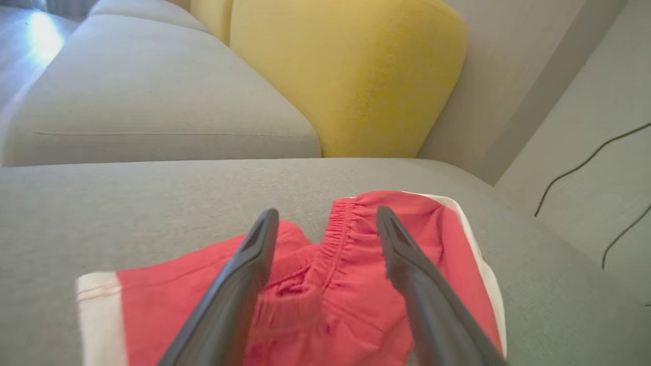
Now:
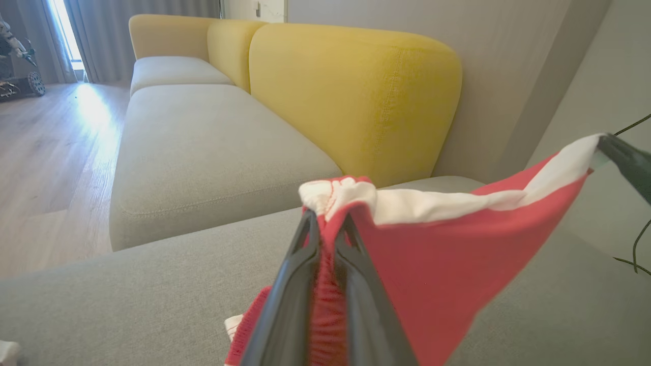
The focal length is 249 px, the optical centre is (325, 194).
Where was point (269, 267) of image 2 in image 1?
[195, 213]
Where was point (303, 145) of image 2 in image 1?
[278, 100]
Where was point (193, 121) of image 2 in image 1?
[147, 50]
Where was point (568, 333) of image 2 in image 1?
[572, 341]
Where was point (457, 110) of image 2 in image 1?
[453, 91]
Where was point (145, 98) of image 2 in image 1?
[98, 23]
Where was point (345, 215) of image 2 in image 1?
moved
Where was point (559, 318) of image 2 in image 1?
[561, 322]
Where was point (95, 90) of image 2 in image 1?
[52, 21]
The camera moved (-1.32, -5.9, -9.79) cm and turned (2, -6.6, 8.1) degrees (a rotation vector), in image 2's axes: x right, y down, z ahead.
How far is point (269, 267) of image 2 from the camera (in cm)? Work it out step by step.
Match in image 1: (195, 213)
Lens distortion: small
Corrected for the turn = (195, 213) rotated by (-2, 6.6, -8.1) degrees = (233, 236)
Parallax in x = 233 - 269 = -36 px
Pixels from centre = 233 - 325 = -92 px
Depth = (focal length × move right - pixels from centre × move ahead) / parallax = (249 × (-1.32) - (-92) × (-9.79)) / (-36) = (-328.68 - 900.68) / (-36) = -1229.36 / (-36) = 34.1 cm
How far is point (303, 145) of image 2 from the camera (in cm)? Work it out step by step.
Match in image 1: (278, 100)
Lens distortion: small
Corrected for the turn = (278, 100) rotated by (-2, 6.6, -8.1) degrees = (296, 117)
Parallax in y = 117 - 145 = -28 px
Pixels from centre = 117 - 194 = -77 px
Depth = (focal length × move down - pixels from centre × move ahead) / parallax = (249 × (-5.9) - (-77) × (-9.79)) / (-28) = (-1469.1 - 753.83) / (-28) = -2222.93 / (-28) = 79.4 cm
